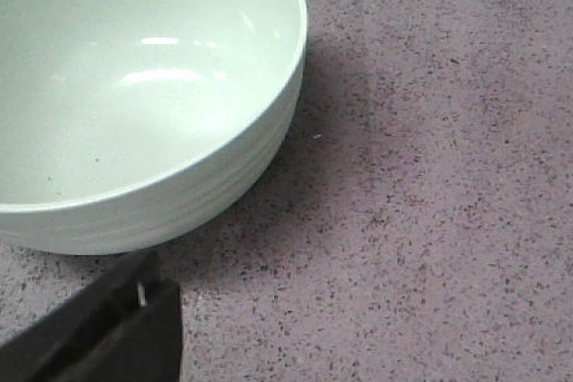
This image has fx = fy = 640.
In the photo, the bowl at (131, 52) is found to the left of the gripper.
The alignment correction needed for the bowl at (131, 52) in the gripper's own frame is 147 mm left and 30 mm down.
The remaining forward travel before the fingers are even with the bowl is 282 mm.
